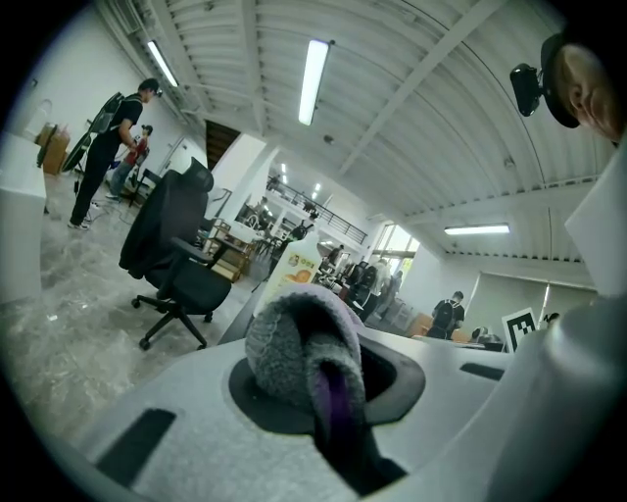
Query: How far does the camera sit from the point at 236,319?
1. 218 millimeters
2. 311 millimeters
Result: 2.
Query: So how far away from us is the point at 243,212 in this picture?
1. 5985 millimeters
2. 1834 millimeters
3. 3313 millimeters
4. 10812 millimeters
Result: 3.
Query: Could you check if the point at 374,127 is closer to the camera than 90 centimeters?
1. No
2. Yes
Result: 1.
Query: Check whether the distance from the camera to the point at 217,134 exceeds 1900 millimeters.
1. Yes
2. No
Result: 1.
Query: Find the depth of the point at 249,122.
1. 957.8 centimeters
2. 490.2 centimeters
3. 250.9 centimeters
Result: 3.
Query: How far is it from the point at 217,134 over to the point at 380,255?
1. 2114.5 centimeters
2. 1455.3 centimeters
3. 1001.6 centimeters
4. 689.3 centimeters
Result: 4.
